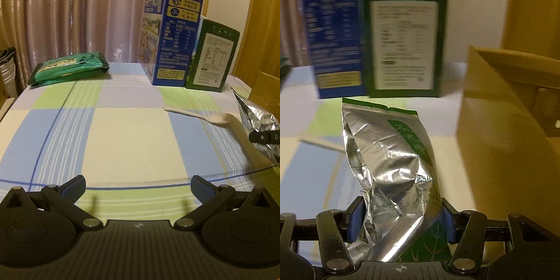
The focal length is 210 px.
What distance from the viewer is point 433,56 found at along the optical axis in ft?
1.063

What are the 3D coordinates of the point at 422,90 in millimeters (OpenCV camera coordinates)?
(6, -84, 365)

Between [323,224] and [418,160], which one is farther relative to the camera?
[418,160]

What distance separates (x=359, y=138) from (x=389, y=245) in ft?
0.246

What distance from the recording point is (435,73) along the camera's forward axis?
345 mm

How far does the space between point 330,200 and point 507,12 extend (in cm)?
54.9

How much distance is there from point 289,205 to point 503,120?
226 mm

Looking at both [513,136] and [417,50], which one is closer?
[513,136]

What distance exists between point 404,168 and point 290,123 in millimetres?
271

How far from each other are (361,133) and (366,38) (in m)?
0.214

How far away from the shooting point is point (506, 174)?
14.4cm

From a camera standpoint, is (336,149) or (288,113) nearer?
(336,149)

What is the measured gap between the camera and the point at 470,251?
0.208 feet

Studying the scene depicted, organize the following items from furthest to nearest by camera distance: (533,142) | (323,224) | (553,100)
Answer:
(553,100), (533,142), (323,224)

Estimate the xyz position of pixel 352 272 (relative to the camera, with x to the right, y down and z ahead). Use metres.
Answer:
(-0.018, 0.038, 0.051)

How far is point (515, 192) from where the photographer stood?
12.9cm

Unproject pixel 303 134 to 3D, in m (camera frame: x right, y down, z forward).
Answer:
(-0.172, -0.010, 0.286)

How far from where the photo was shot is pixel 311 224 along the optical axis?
80 mm

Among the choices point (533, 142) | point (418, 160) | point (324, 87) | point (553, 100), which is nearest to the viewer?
point (533, 142)

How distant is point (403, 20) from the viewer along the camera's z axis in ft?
0.921

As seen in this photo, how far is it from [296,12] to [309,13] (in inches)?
42.34

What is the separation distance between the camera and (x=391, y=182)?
4.84 inches

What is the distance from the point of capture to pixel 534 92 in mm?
248
